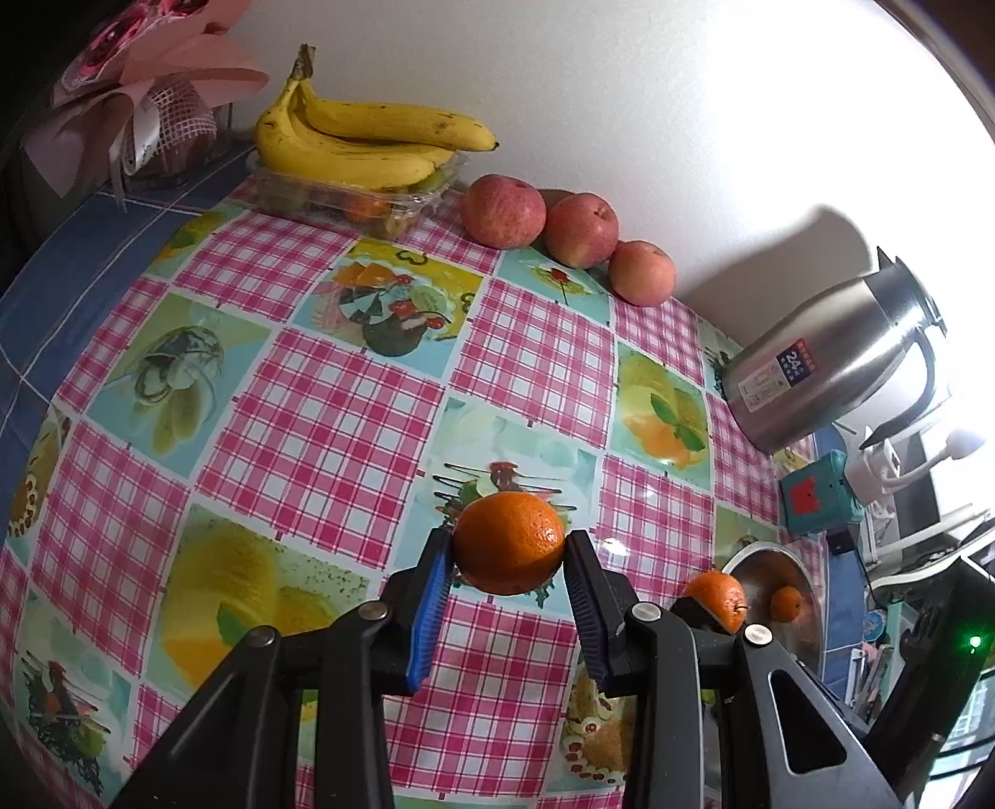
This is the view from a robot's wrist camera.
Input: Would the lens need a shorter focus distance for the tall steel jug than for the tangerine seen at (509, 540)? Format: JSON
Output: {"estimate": "no"}
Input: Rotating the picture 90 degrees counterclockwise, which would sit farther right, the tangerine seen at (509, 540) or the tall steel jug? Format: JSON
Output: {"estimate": "the tangerine"}
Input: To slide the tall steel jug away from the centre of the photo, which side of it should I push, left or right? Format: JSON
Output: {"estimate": "left"}
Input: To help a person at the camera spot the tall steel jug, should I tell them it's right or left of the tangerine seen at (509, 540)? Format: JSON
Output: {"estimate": "right"}
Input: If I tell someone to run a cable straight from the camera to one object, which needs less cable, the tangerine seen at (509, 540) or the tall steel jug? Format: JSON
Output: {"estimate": "the tangerine"}
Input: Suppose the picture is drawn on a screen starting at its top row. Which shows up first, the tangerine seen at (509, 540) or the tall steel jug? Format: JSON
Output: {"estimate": "the tall steel jug"}
